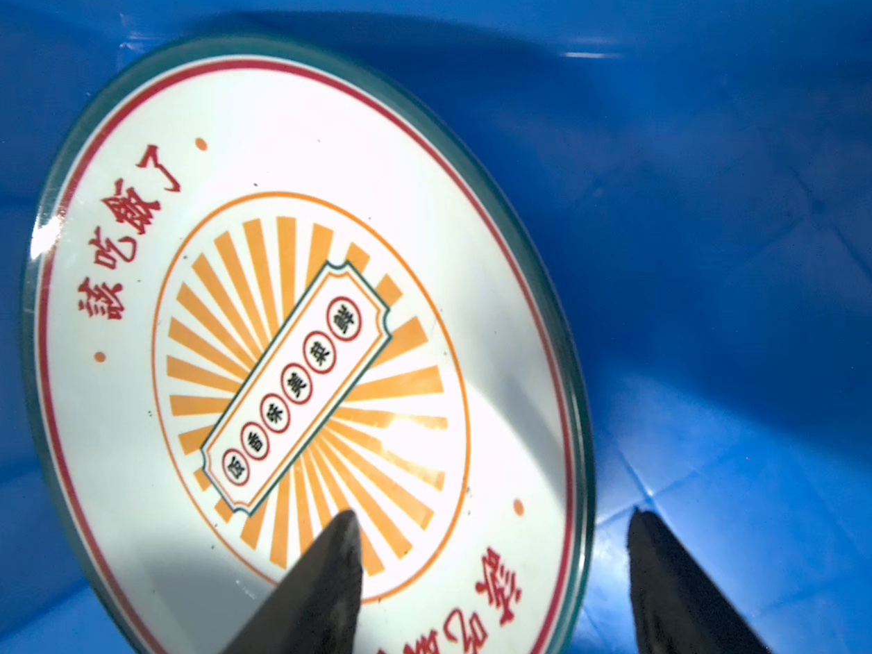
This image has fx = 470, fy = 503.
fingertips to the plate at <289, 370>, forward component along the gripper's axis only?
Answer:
~6 cm.
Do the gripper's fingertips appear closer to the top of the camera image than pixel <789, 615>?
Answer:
Yes.
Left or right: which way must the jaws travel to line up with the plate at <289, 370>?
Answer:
Left.
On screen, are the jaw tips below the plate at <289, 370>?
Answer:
Yes.
